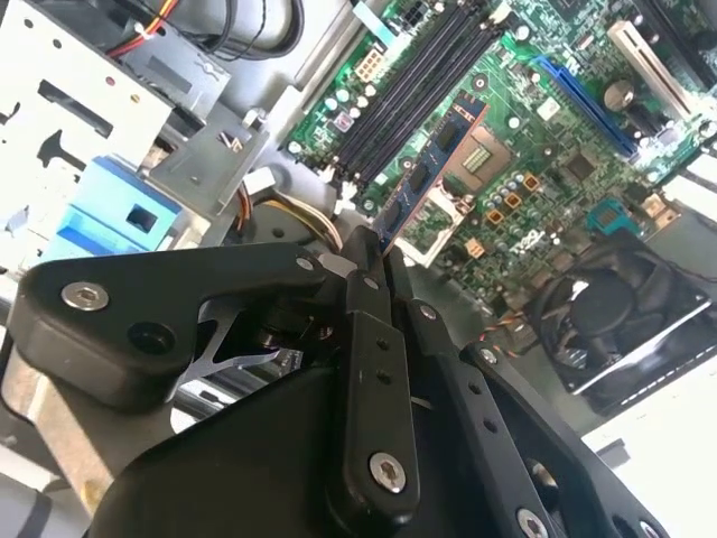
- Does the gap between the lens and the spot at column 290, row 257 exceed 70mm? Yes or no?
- Yes
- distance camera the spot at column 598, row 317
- 283mm, roughly.
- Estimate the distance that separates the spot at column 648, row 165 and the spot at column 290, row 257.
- approx 338mm
